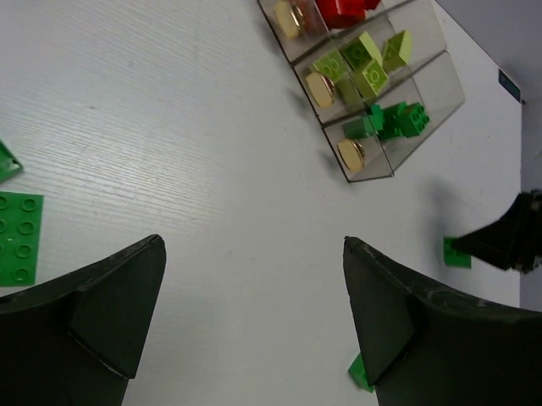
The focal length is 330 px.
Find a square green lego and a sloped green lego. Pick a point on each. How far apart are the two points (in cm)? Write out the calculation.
Square green lego: pixel (330, 65), depth ≈ 34.0 cm
Sloped green lego: pixel (398, 46), depth ≈ 45.1 cm
Difference in the image plane ≈ 13.6 cm
Depth difference = 45.1 − 34.0 = 11.1 cm
Total distance = √(difference in the image plane² + depth difference²) = √(13.6² + 11.1²) = 17.6 cm
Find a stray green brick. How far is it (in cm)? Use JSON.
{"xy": [454, 258], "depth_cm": 49.1}
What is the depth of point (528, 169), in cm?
73.7
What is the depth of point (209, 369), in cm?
30.1
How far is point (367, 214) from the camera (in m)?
0.431
